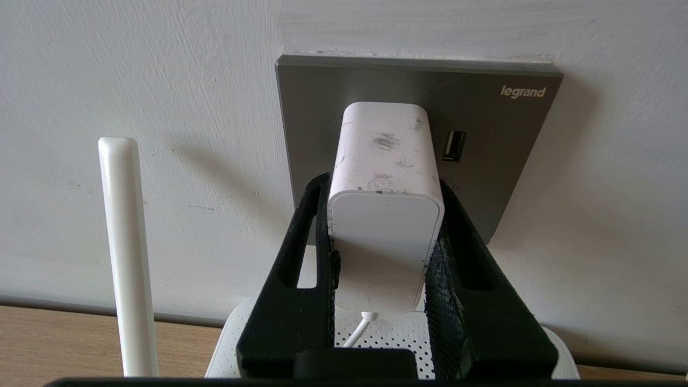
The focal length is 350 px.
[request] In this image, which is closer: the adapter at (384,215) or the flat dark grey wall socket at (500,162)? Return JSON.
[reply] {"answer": "adapter"}
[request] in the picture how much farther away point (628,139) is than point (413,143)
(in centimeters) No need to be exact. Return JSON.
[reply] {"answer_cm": 4}
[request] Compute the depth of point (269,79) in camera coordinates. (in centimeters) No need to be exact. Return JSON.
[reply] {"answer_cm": 14}
